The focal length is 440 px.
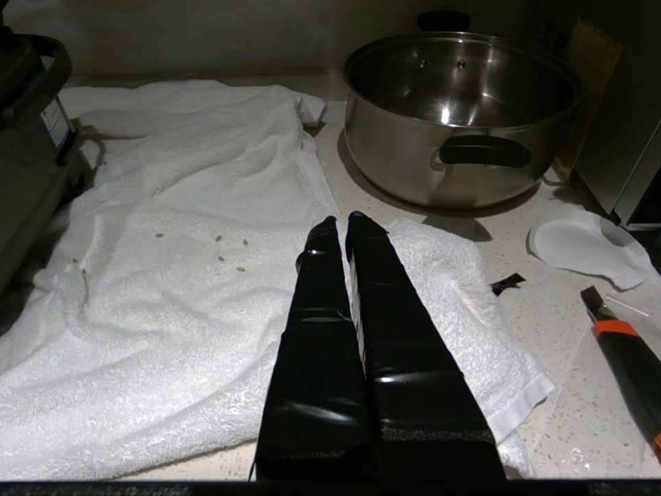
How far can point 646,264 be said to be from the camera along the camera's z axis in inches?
17.21

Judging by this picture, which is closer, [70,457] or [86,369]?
[70,457]

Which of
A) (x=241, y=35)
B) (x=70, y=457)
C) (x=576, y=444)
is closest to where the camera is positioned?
(x=70, y=457)

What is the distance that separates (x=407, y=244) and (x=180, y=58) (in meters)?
0.520

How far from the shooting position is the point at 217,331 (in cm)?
35.9

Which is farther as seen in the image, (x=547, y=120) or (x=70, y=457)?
(x=547, y=120)

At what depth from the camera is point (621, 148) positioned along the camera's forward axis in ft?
1.429

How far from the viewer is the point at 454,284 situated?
313 mm

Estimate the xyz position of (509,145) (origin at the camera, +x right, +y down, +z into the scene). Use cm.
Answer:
(15.4, -8.8, 38.6)

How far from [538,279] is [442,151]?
158mm

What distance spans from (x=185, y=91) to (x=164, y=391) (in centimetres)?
46.5

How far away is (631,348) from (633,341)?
10 mm

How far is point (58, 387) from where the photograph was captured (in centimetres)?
31.5

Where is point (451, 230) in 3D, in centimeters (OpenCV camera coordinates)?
(12.6, -1.8, 46.9)

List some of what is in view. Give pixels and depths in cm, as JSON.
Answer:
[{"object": "white towel", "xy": [161, 289], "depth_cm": 39.0}]

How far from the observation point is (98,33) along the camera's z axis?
628 mm

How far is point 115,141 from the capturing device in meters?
0.553

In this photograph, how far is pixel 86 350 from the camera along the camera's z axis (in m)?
0.342
